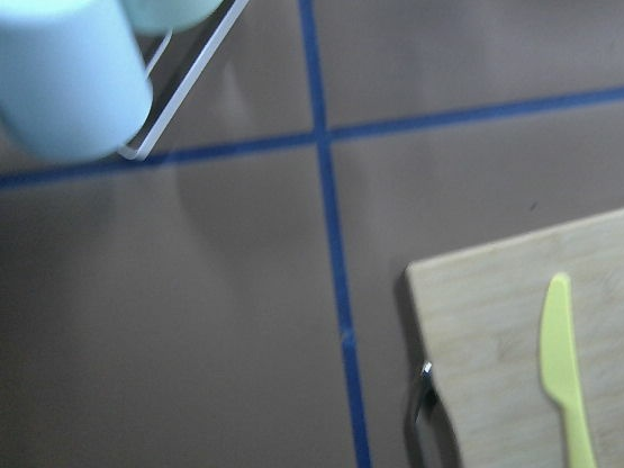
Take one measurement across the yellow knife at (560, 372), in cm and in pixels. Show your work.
Actual size: about 2.4 cm
Endpoints: (541, 375), (578, 370)
Apparent size = sqrt((578 - 541)^2 + (375 - 370)^2) = 37 px
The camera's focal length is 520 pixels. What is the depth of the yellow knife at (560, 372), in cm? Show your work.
Depth = focal length * actual size / apparent size = 520 * 2.4 / 37 = 33.7 cm
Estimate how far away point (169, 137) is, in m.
0.352
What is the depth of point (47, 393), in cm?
33.9
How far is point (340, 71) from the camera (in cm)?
35.6
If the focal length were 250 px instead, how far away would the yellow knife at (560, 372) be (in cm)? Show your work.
Depth = focal length * actual size / apparent size = 250 * 2.4 / 37 = 16.2 cm
